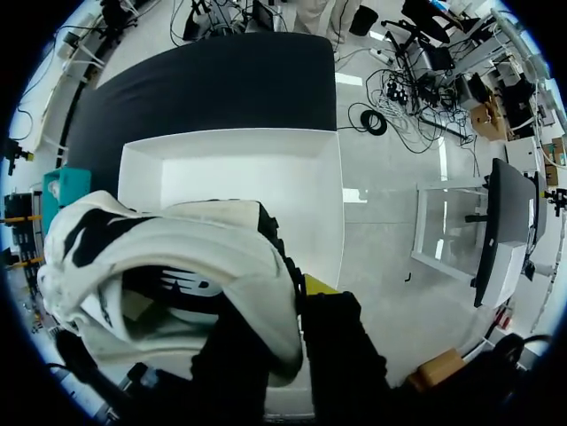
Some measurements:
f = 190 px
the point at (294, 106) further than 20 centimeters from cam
Yes
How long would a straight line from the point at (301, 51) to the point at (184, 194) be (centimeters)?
46.6 centimeters
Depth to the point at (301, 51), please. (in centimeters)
36.4 centimeters
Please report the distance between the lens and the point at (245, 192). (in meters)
0.373 meters
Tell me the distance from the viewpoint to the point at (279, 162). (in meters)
0.372 meters
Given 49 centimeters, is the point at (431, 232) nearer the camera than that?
No
